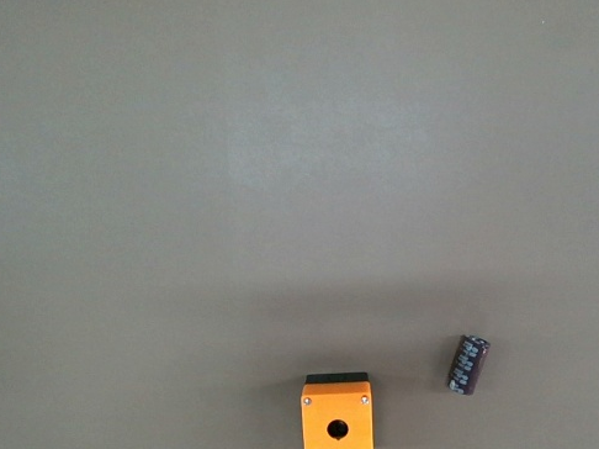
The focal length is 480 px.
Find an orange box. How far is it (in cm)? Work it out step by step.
Pixel: (334, 399)
Opposite edges: (303, 420), (372, 417)
Apparent size = sqrt((372 - 303)**2 + (420 - 417)**2) = 69 px
Physical size ~ 7.1 cm
Depth = focal length * physical size / apparent size = 480 * 7.1 / 69 = 49.4 cm
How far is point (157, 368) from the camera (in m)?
0.54
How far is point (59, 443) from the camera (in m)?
0.55
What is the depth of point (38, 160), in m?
0.49
